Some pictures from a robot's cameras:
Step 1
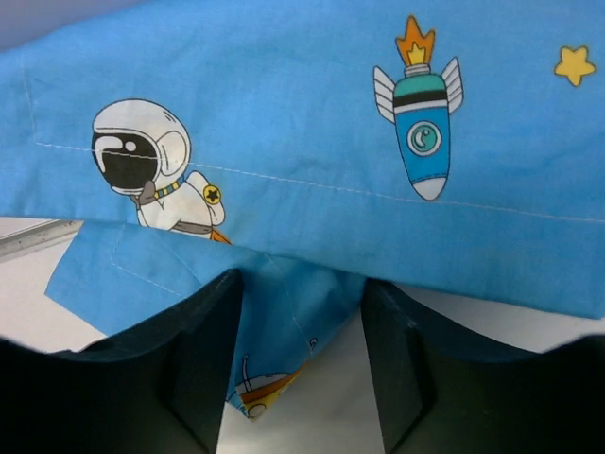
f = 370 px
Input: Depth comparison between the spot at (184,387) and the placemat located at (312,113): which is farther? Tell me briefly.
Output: Farther: the placemat located at (312,113)
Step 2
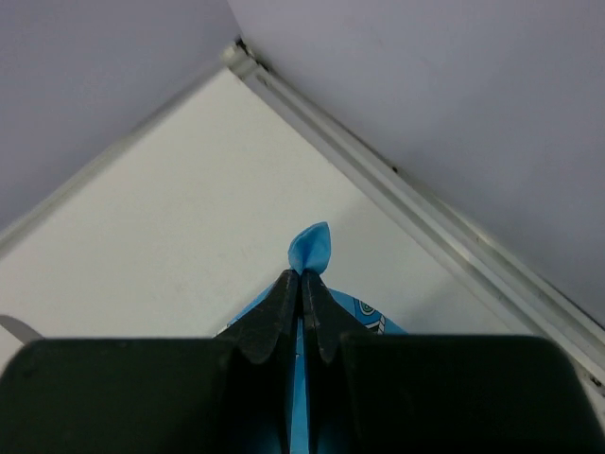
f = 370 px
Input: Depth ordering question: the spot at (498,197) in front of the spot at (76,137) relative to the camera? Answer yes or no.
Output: yes
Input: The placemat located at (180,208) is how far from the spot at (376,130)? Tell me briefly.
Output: Estimated: 274 mm.
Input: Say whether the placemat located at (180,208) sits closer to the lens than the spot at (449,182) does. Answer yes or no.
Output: no
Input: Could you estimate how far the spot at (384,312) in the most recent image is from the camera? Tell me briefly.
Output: Around 386 mm.
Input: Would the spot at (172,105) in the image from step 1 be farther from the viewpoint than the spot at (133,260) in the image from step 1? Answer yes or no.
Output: no
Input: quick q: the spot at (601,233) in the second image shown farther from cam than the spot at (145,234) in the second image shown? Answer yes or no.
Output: no
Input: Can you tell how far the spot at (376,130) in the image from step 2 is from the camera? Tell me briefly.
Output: About 455 mm from the camera.
